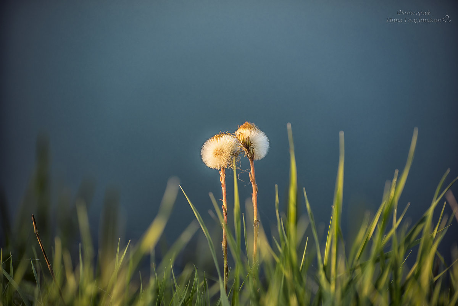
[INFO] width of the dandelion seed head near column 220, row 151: 3 centimeters
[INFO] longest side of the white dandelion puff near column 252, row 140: 3 centimeters
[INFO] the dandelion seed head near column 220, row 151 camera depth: 29 centimeters
